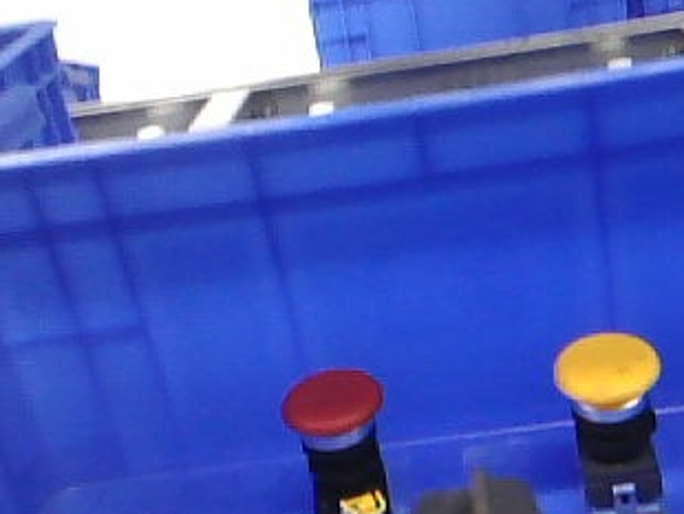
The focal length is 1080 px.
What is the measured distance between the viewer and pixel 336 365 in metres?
0.489

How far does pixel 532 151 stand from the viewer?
1.439ft

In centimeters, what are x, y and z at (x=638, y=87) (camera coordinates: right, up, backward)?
(11.8, 6.8, -42.5)

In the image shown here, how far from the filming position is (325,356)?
48.8 centimetres

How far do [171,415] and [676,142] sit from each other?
25.6 cm

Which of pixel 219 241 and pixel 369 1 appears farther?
pixel 369 1

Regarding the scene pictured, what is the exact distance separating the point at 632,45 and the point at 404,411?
0.705m

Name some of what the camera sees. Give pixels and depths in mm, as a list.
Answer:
- blue box [418,131]: 440 mm

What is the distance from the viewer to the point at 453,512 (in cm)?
10.4

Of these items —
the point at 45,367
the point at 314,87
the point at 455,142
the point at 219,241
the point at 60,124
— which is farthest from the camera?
the point at 314,87

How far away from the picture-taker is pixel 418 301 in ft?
1.548

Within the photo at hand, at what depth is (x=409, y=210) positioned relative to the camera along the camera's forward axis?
454 mm

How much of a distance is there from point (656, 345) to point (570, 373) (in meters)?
0.098

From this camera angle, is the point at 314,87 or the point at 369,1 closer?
the point at 314,87

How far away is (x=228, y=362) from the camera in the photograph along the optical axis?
1.621 ft

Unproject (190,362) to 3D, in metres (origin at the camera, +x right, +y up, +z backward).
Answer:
(-0.067, -0.047, -0.496)

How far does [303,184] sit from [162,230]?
0.065 metres

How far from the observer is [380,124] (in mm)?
441
